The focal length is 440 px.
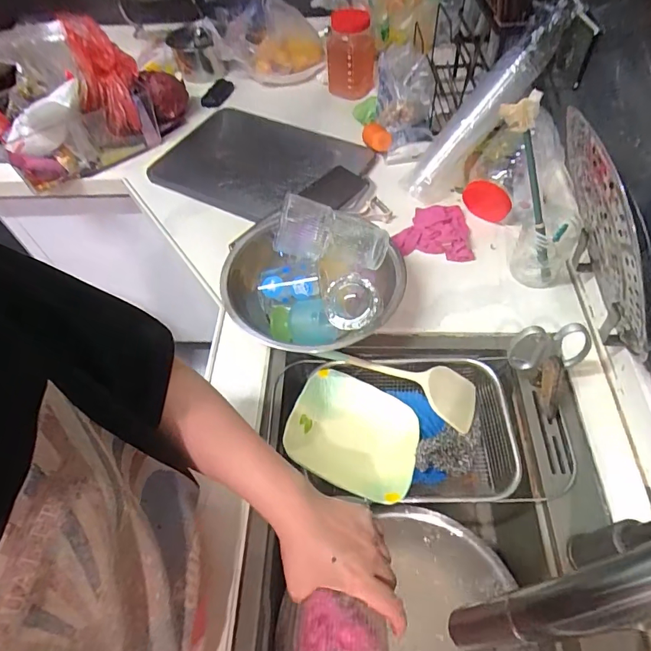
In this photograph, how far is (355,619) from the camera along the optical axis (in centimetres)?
40.2

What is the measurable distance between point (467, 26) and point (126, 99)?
0.827 metres

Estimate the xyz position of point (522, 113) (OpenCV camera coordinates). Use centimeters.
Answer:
(27.4, -29.5, 61.7)

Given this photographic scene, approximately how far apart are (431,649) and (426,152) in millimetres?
873

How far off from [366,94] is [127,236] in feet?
2.387

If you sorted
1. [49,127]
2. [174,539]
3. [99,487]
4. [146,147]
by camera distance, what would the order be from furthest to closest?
[146,147] → [49,127] → [174,539] → [99,487]

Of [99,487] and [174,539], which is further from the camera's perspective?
[174,539]

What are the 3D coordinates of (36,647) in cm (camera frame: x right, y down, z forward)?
(-15.5, 17.3, 23.8)

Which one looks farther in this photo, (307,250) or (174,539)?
(307,250)

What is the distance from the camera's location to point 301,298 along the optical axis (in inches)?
26.84

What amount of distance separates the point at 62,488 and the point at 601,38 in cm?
102.2

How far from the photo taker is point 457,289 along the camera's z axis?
0.747 metres

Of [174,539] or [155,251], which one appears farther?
[155,251]

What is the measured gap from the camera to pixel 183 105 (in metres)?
1.091

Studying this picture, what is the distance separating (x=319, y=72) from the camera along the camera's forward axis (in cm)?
119.3

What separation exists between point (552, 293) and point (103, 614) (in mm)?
738

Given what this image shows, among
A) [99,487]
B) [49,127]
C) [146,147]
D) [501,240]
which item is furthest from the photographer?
[146,147]

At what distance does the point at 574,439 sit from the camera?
609 mm

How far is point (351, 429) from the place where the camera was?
673mm

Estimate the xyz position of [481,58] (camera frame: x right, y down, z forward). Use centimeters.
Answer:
(39.4, -67.6, 112.1)

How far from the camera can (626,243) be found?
442 mm

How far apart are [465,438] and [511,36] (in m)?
0.753

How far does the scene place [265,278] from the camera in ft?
2.308
